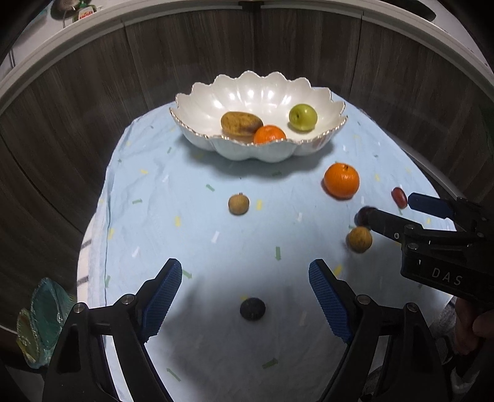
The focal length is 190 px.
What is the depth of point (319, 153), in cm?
26.9
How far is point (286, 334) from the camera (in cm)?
13.6
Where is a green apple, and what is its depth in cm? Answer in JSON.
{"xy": [302, 116], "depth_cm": 26.5}
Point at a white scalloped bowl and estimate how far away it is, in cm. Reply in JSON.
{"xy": [270, 96], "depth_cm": 34.8}
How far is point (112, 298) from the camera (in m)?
0.152
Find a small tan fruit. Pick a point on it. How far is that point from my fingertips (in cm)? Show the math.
Where the fingertips would meet: at (243, 258), depth ≈ 13.1 cm
Small tan fruit: at (237, 203), depth ≈ 20.3 cm
Forward = object depth - fingertip depth = 20.3 - 13.1 = 7.2 cm
Right of the fingertips ≈ -0.7 cm
Down from the fingertips ≈ -4.2 cm
Straight-line distance = sqrt(forward^2 + right^2 + down^2) = sqrt(7.2^2 + (-0.7)^2 + (-4.2)^2) = 8.4 cm
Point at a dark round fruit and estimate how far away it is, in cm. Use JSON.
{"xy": [253, 309], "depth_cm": 14.3}
